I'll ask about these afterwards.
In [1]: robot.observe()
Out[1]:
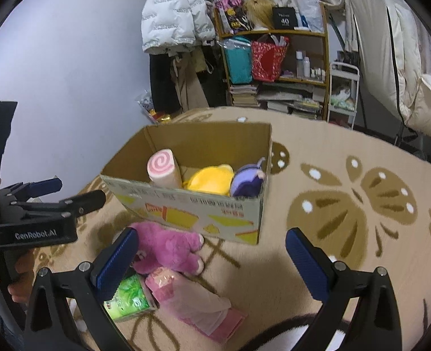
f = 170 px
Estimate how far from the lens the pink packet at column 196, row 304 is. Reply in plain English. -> I'd estimate 15.8 cm.
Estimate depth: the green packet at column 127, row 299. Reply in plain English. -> Estimated at 16.0 cm.
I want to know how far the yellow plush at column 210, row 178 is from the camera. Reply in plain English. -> Looks like 27.6 cm.
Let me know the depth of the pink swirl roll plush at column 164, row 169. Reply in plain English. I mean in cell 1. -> Around 29.3 cm.
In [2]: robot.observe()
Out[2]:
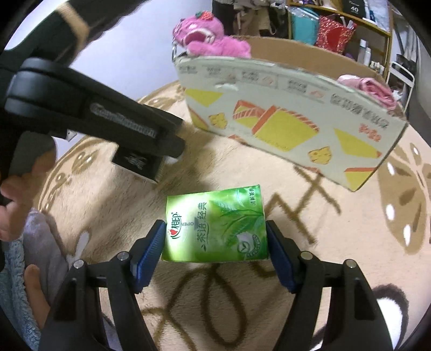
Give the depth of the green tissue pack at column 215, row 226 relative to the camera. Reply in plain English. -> Around 10.4 cm.
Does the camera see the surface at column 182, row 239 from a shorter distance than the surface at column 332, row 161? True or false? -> true
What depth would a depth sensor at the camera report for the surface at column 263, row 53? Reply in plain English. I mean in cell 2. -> Looks like 20.7 cm.
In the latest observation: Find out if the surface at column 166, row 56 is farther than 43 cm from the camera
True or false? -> true
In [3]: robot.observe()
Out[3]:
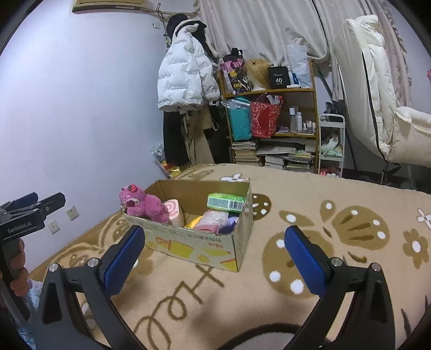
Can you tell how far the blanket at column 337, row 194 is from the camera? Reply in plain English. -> Looks like 39.5 cm.
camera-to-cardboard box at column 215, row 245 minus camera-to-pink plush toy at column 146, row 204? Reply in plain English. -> Close to -7.0 cm.
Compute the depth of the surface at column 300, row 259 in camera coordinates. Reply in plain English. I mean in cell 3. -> It's roughly 7.8 cm from the lens.
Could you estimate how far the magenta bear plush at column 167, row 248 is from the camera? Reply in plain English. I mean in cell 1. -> Roughly 19.3 cm.
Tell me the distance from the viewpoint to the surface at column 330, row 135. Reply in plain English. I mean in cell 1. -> Approximately 39.6 cm.
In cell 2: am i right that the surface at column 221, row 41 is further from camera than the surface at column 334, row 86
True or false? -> true
